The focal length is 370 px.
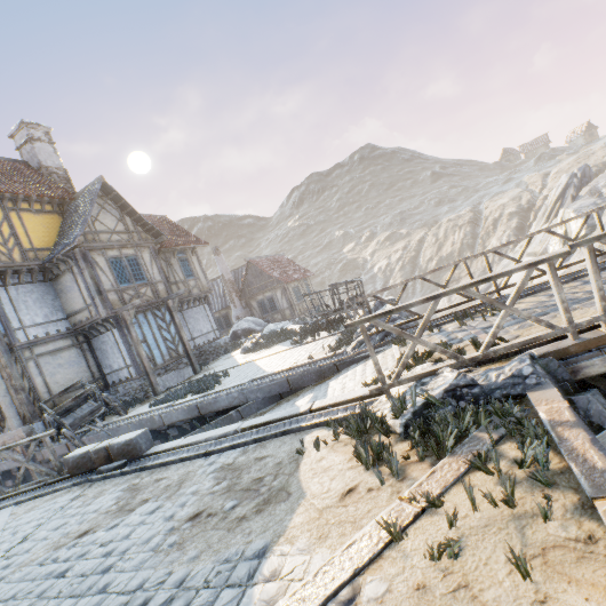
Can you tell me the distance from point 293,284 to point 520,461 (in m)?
29.2

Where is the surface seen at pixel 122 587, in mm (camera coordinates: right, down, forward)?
(-1744, 2760, 3532)

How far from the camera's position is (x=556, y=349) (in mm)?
4604

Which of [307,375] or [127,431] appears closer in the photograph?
[307,375]

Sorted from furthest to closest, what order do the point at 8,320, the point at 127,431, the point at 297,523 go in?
the point at 8,320
the point at 127,431
the point at 297,523

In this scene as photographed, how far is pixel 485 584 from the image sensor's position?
214 cm

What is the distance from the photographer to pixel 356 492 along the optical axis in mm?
3566

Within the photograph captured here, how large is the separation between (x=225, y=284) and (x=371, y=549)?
29.7m

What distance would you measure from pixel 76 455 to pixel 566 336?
9.24 meters

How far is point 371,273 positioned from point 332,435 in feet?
197

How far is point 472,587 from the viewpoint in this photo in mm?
2161

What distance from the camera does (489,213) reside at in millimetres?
56569

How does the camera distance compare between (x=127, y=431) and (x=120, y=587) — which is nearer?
(x=120, y=587)

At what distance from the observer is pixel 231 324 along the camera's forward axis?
1310 inches

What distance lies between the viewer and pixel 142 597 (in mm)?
3271

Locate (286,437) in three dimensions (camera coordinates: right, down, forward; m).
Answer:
(-0.25, 2.11, 5.68)

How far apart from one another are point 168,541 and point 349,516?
217cm

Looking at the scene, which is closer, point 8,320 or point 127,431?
point 127,431

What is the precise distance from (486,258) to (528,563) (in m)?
7.61

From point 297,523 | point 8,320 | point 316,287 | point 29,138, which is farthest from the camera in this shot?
point 316,287

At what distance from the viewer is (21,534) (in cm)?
595

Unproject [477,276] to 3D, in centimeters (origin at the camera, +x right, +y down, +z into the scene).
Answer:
(2259, -342, 4683)

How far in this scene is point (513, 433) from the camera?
3.43m
